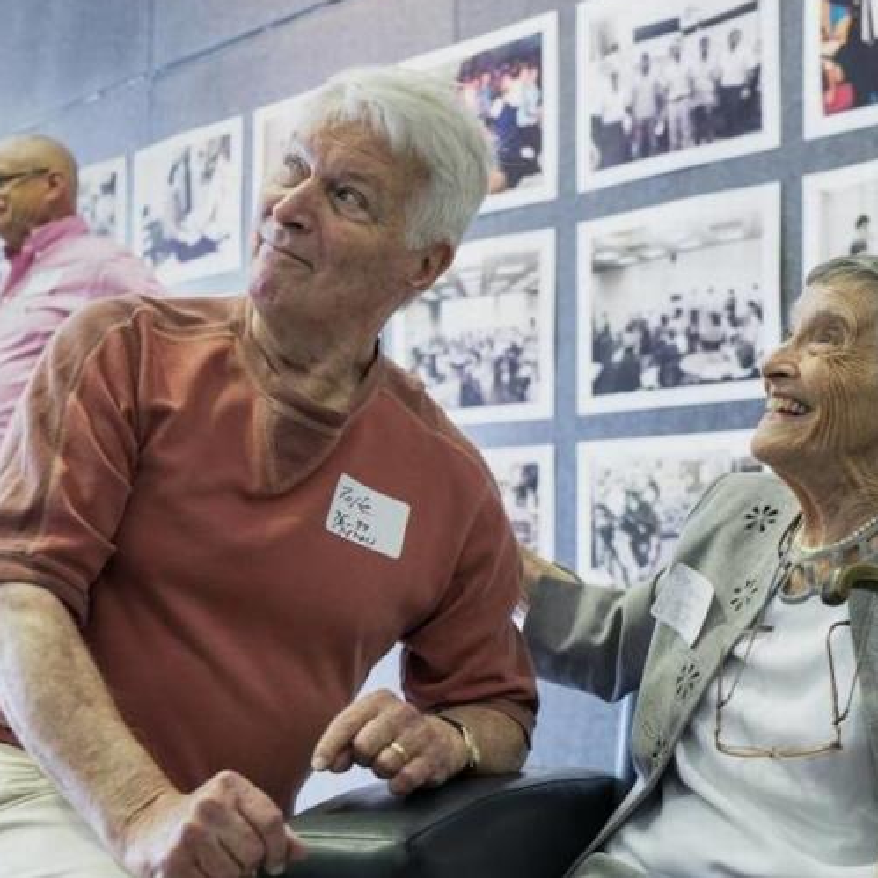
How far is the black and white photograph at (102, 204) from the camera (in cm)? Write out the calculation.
Edges: (119, 156), (119, 242)
Physical size ≈ 24.1 cm
Apparent size = 242 - 156 = 86 px
Focal length ≈ 1780 px
Distance = focal length × physical size / apparent size = 1780 × 24.1 / 86 = 498.8 cm
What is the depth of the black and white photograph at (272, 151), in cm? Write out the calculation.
Edges: (307, 91), (251, 220)
Physical size ≈ 34.6 cm
Apparent size = √((307 - 251)² + (220 - 91)²) = 141 px
Distance = focal length × physical size / apparent size = 1780 × 34.6 / 141 = 436.8 cm
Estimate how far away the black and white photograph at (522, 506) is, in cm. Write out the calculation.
Edges: (547, 444), (547, 558)
Physical size ≈ 23.7 cm
Apparent size = 558 - 444 = 114 px
Distance = focal length × physical size / apparent size = 1780 × 23.7 / 114 = 370.1 cm
